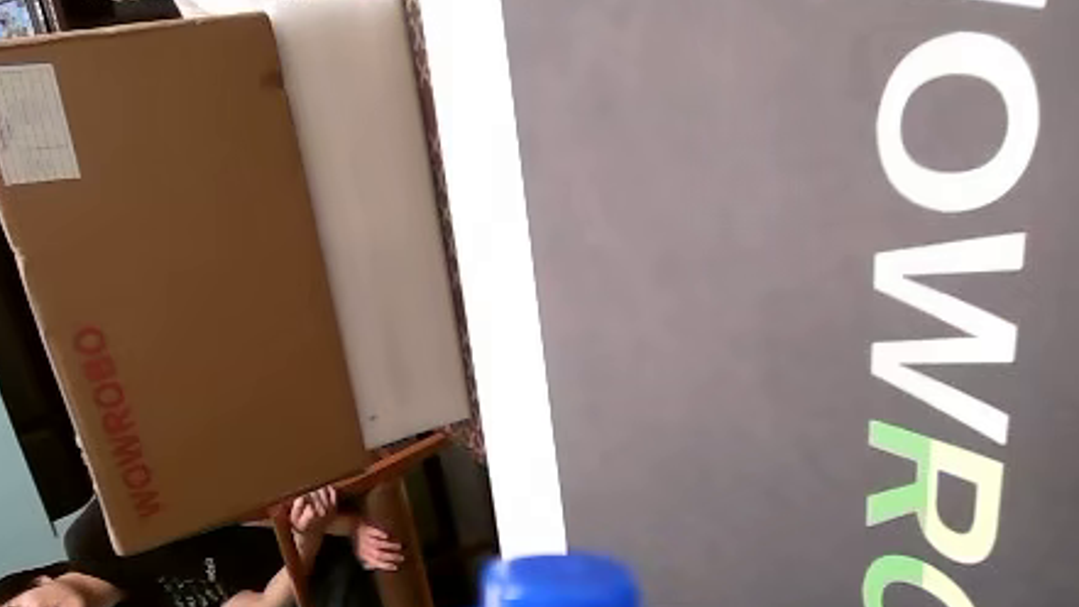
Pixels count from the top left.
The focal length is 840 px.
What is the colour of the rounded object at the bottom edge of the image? The rounded object at the bottom edge is blue.
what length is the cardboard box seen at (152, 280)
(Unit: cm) Approximately 39.1 cm.
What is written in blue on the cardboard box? The lettering is red and reads "WOWROBO".
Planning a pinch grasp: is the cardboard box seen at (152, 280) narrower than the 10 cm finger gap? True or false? False.
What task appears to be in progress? No clear task is evident.
